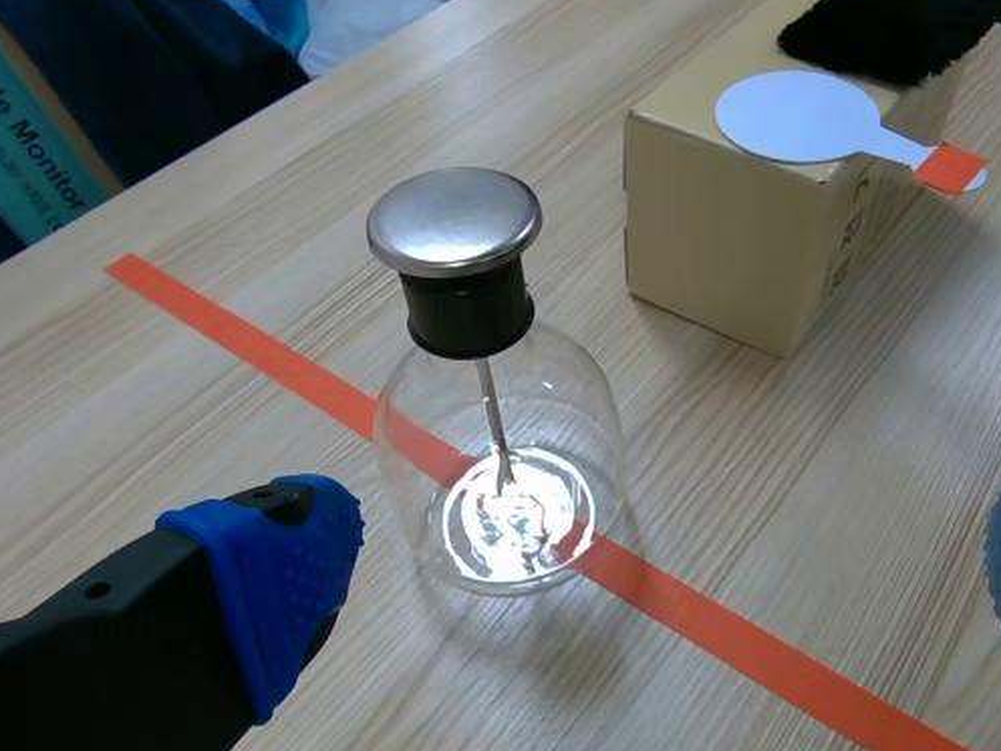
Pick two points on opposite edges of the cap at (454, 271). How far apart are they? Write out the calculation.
True span ≈ 5.5 cm
Edge pixels: (454, 170), (454, 357)
Apparent span = 357 − 170 = 187 px
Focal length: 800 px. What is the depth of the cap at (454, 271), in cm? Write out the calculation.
Depth = focal length × true span / apparent span = 800 × 5.5 / 187 = 23.5 cm
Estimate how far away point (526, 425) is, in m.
0.270
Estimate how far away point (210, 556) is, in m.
0.084
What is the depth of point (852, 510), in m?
0.340
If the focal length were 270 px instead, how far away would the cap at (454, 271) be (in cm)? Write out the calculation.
Depth = focal length × true span / apparent span = 270 × 5.5 / 187 = 7.9 cm
